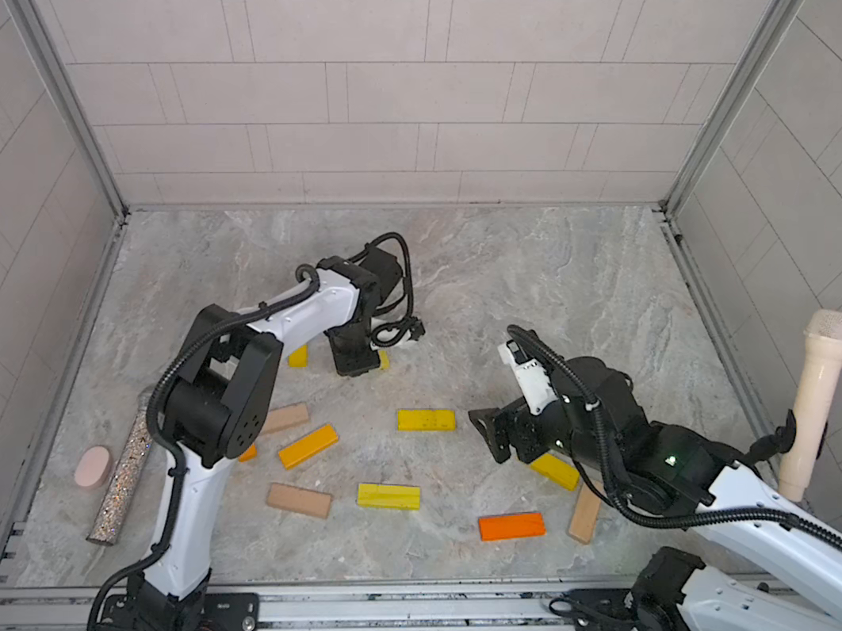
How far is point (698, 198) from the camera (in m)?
1.184
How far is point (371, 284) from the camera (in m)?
0.744
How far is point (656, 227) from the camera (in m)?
1.203
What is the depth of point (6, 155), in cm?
90.1
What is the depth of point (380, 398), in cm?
94.8
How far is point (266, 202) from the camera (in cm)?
124.9
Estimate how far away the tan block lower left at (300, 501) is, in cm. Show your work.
Edge pixels: (268, 495), (333, 507)
True size ≈ 9.8 cm
Apparent size = √((333 - 268)² + (507 - 495)²) = 66 px
Focal length ≈ 580 px
Depth = focal length × true size / apparent size = 580 × 9.8 / 66 = 86.1 cm
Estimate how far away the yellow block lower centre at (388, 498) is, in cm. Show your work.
Edge pixels: (355, 498), (421, 498)
True size ≈ 9.5 cm
Apparent size = 421 - 355 = 66 px
Depth = focal length × true size / apparent size = 580 × 9.5 / 66 = 83.5 cm
